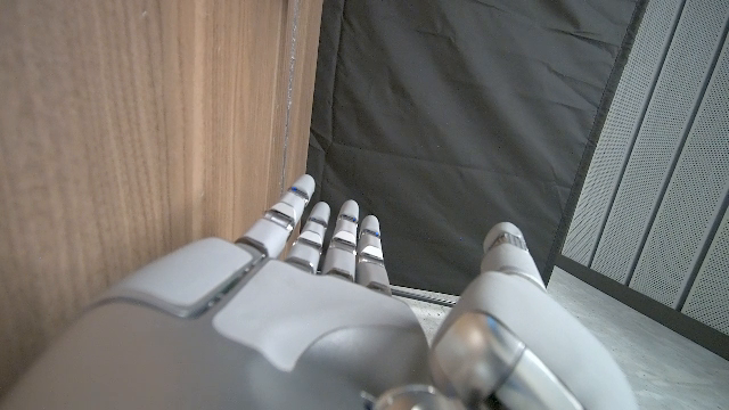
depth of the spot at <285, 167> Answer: 44.3 centimetres
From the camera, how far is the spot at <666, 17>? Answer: 117.7 centimetres
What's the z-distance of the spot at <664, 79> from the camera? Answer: 118.5 centimetres
